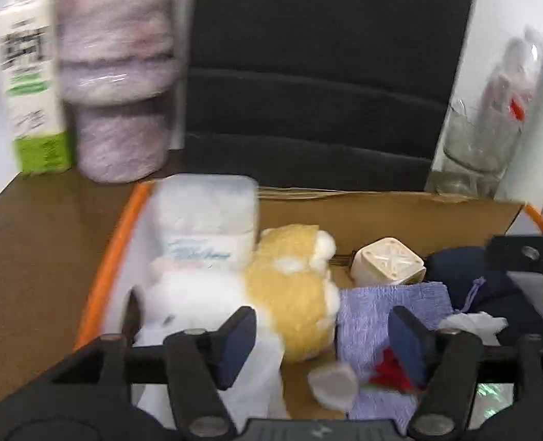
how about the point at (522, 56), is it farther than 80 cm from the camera No
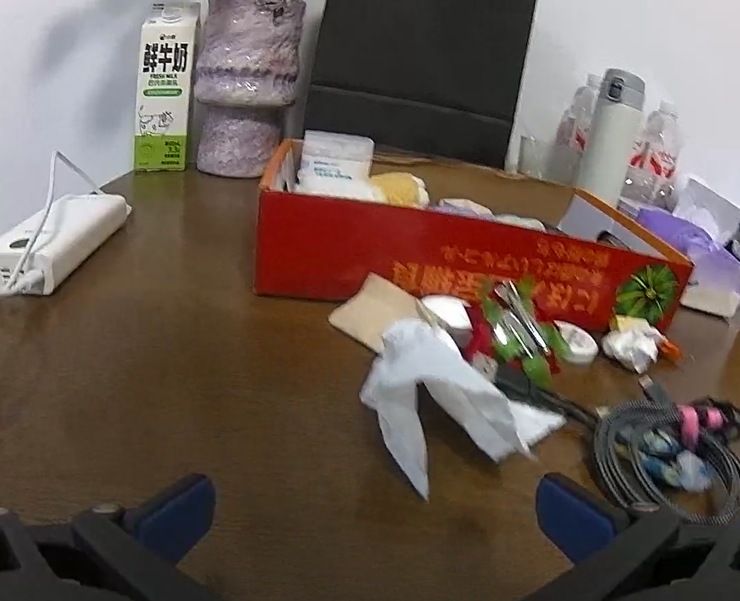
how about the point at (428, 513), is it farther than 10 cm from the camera Yes
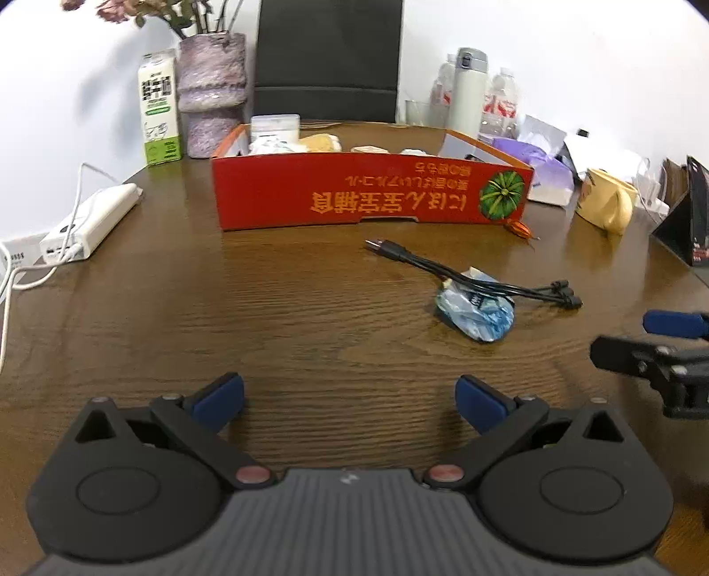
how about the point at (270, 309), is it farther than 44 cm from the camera No
